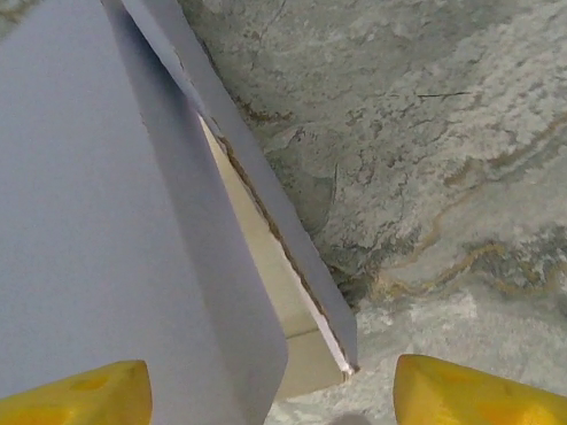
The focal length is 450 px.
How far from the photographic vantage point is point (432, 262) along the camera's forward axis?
0.155 m

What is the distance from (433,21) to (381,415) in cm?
15.0

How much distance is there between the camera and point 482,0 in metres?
0.122

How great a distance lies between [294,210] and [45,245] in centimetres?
8.3

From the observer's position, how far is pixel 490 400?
7.2 centimetres

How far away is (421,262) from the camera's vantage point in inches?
6.14

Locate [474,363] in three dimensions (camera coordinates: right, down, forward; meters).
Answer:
(0.069, 0.055, 0.165)

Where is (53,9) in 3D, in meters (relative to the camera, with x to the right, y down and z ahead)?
(-0.065, -0.058, 0.123)

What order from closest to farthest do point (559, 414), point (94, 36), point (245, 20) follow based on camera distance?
1. point (559, 414)
2. point (94, 36)
3. point (245, 20)

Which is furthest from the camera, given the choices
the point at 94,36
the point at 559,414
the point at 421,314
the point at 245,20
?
the point at 421,314

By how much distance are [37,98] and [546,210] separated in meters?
0.158

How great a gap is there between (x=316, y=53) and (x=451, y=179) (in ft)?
0.190

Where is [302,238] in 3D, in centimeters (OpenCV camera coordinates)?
(0.6, 0.9, 15.6)

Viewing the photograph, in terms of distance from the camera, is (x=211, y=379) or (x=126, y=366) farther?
(x=211, y=379)

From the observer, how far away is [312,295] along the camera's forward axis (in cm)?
14.3

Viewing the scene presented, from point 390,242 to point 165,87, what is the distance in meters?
0.090

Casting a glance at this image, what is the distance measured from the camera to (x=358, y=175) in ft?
0.494

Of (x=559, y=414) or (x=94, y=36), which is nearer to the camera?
(x=559, y=414)

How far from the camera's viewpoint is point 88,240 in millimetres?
132

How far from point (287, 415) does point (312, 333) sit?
1.91 inches

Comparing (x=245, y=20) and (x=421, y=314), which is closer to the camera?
(x=245, y=20)

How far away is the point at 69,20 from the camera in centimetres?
12.2

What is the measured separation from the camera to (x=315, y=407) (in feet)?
0.641
